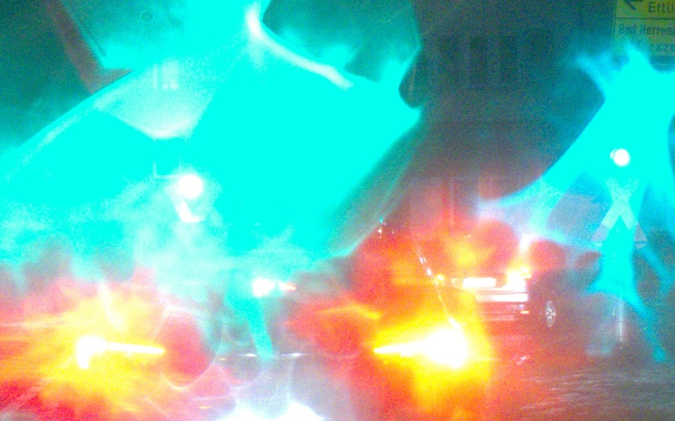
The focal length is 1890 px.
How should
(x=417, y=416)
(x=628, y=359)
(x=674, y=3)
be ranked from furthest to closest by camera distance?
(x=674, y=3) → (x=628, y=359) → (x=417, y=416)

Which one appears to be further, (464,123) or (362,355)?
(464,123)

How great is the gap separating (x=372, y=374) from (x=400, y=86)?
134 feet

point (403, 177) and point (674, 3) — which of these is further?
point (403, 177)

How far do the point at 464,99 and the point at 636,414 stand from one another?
108 feet

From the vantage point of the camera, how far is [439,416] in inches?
288

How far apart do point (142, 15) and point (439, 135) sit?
841 centimetres

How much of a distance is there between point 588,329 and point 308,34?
79.9 ft

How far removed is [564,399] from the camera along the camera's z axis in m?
16.8

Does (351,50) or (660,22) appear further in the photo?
(351,50)

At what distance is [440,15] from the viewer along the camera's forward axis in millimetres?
47967

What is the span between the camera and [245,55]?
160 ft

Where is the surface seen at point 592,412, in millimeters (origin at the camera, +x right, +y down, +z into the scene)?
(2087, 1646, 15516)

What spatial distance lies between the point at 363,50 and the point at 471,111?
10.5 ft

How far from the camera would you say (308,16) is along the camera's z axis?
159 feet

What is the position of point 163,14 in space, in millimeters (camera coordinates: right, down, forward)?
(-4525, -5089, 49224)

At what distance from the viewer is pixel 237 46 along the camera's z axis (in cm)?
4886

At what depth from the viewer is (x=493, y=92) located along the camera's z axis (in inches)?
1879

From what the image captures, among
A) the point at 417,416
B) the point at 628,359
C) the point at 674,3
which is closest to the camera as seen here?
the point at 417,416

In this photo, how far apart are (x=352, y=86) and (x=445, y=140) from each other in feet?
8.99

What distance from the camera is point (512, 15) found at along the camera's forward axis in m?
47.6

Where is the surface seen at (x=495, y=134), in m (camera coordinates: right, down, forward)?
(3.98, -1.90, 47.83)

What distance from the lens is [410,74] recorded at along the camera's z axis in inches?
1890
